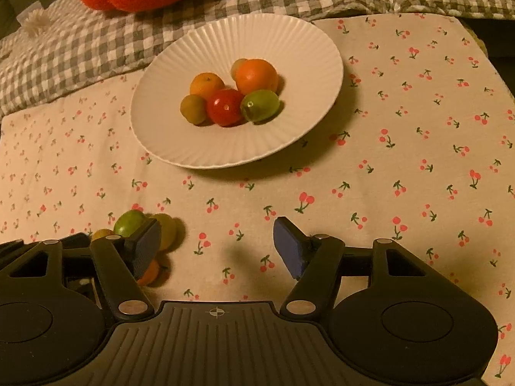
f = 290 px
the way the cherry-print cloth at [414, 157] has to move sideways to be horizontally centred in the shot: left.
In this photo, the way the cherry-print cloth at [414, 157] must go, left or right, to reach the white plate at [303, 55] is left.
Measured against the green fruit at [259, 105], the cherry-print cloth at [414, 157] falls to the right in the image.
Moving the white plate at [303, 55] over to the orange fruit at [205, 84] requires a horizontal shift in the frame to the left.
The way the orange fruit at [205, 84] must go, vertically in the frame, to land at the cherry-print cloth at [414, 157] is down.
Toward the cherry-print cloth at [414, 157], the white plate at [303, 55] must move in the image in this vertical direction: down.
